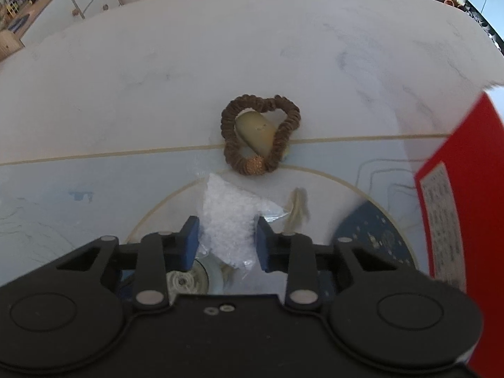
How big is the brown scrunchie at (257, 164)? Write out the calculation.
Real size ≈ 5.6 cm
Edges: (221, 134), (290, 135)
Size in the image = √((290 - 221)² + (135 - 134)²) = 69 px
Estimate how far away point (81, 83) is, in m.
0.30
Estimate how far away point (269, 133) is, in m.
0.20
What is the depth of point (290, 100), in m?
0.23
